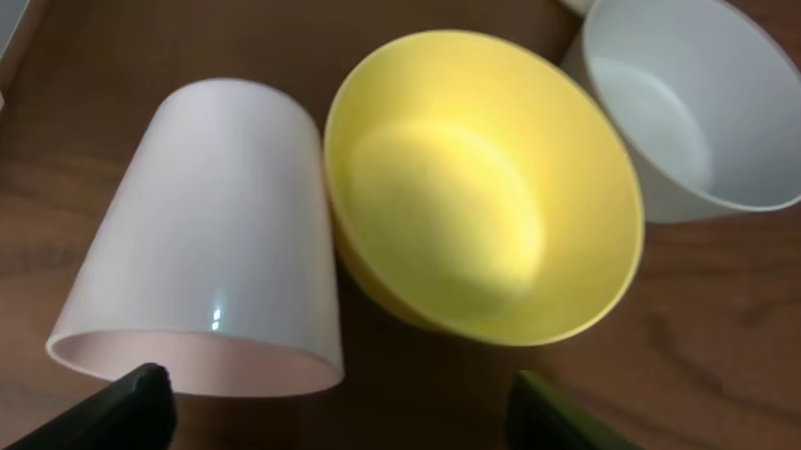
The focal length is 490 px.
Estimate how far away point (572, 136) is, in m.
0.195
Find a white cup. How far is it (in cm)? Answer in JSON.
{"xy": [202, 298], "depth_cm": 10.8}
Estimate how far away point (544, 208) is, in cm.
21.1
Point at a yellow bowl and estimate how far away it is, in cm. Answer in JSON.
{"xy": [485, 202], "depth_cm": 21.5}
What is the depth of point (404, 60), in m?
0.184
